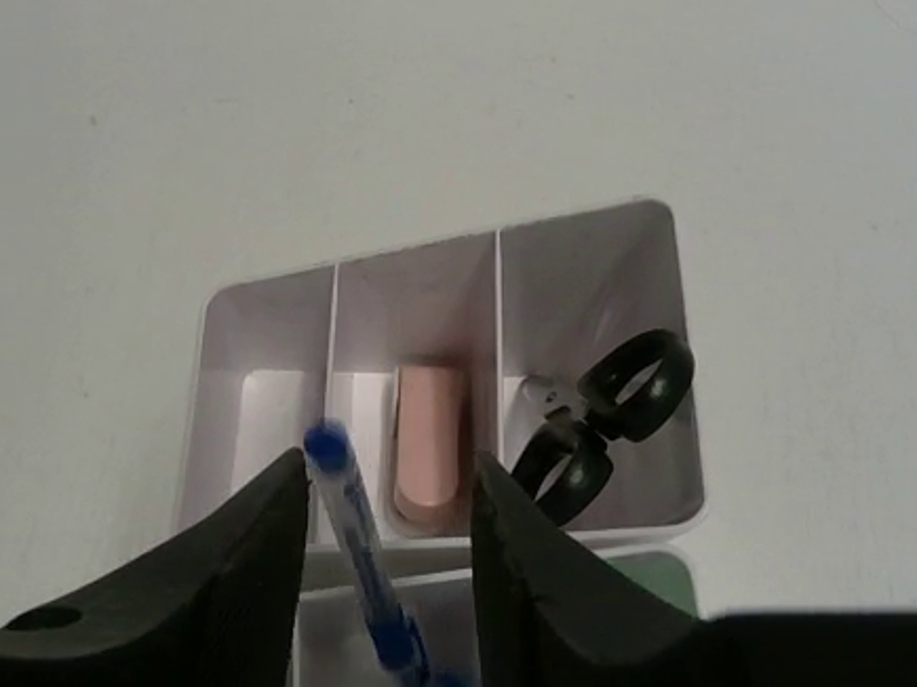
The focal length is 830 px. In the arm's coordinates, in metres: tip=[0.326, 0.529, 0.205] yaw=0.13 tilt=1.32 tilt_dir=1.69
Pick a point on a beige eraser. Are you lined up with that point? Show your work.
Beige eraser: pixel (428, 481)
Where the gripper would land if it went straight down: (385, 566)
Gap right in the picture ≈ 0.014 m
Gap up in the picture ≈ 0.040 m
Picture right, in the arm's axes = (cos(yaw), sin(yaw)) = (cos(0.13), sin(0.13)) = (0.992, 0.130)
Picture up, in the arm's axes = (-sin(yaw), cos(yaw)) = (-0.130, 0.992)
Move = gap right × picture right + gap up × picture up = 0.014 × (0.992, 0.130) + 0.040 × (-0.130, 0.992) = (0.009, 0.042) m
Target = tip + move = (0.326, 0.529) + (0.009, 0.042) = (0.335, 0.571) m
Length of the move = √(0.009² + 0.042²) = 0.043 m
Lined up (within 0.02 m)? 0.043 ≥ 0.02, so no
